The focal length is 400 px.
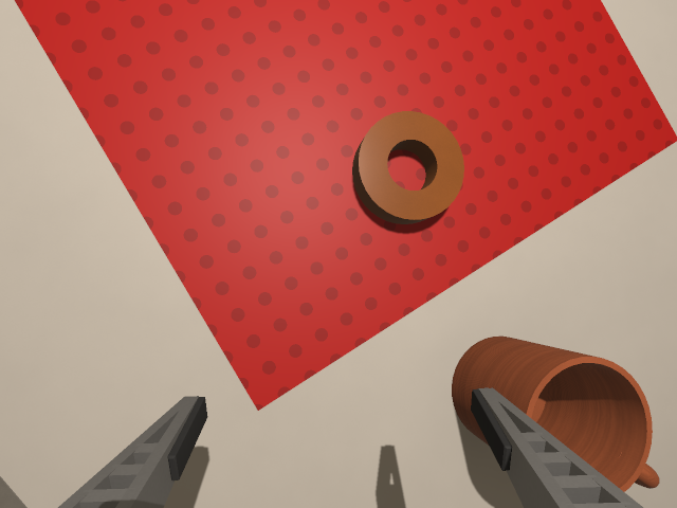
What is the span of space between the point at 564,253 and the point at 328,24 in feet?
0.732

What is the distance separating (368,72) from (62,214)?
8.09 inches

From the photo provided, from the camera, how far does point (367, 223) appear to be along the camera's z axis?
0.847 ft

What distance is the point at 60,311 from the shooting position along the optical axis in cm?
22.5

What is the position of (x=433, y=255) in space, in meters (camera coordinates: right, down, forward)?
(0.062, 0.001, 0.264)

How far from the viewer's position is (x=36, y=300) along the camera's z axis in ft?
0.734

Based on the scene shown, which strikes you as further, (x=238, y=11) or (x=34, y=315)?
(x=238, y=11)

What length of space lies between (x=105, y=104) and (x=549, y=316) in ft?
1.029

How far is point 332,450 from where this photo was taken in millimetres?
244

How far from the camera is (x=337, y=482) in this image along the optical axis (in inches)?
9.59

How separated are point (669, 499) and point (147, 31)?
464 mm

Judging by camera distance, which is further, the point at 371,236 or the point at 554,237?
the point at 554,237

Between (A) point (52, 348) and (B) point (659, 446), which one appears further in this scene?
(B) point (659, 446)

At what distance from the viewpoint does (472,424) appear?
9.41 inches

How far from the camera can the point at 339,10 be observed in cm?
26.6

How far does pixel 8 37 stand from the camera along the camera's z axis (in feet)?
0.759

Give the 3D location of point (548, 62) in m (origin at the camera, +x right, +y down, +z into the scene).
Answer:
(0.151, -0.137, 0.289)
